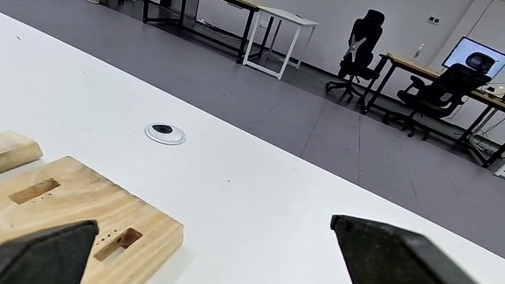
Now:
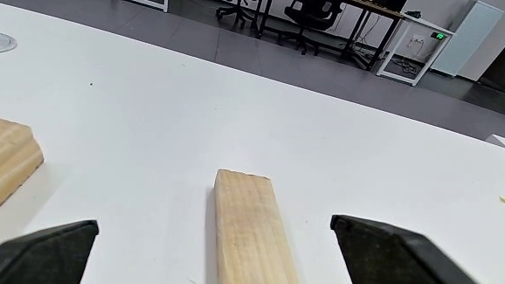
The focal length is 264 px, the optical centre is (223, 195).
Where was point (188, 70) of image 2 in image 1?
[298, 176]
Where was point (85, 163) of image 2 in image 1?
[219, 251]
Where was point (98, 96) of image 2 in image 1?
[231, 192]
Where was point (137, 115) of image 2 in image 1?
[255, 214]
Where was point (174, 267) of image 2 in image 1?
out of view
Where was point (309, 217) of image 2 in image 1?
out of view
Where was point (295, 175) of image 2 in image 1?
out of view
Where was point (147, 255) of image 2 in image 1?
out of view
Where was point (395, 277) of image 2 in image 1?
on the gripper
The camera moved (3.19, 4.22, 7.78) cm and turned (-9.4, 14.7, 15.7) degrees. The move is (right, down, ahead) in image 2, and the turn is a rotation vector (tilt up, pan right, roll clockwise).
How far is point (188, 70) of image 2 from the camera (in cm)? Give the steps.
In image 1: (298, 176)
Lens distortion: small
With the camera's turn undone = (298, 176) rotated by (9.4, -14.7, -15.7) degrees = (216, 123)
Parallax in y = 123 - 70 = 53 px
Pixels from centre = 123 - 195 = -72 px
Depth = (focal length * move down - pixels from centre * move ahead) / parallax = (264 * 4.22 - (-72) * 7.78) / 53 = (1114.08 - (-560.16)) / 53 = 1674.24 / 53 = 31.6 cm
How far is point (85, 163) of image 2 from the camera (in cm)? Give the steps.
In image 1: (219, 251)
Lens distortion: small
With the camera's turn undone = (219, 251) rotated by (9.4, -14.7, -15.7) degrees = (161, 217)
Parallax in x = 161 - 85 = 76 px
Pixels from centre = 161 - 223 = -62 px
Depth = (focal length * move right - pixels from centre * move ahead) / parallax = (264 * 3.19 - (-62) * 7.78) / 76 = (842.16 - (-482.36)) / 76 = 1324.52 / 76 = 17.4 cm
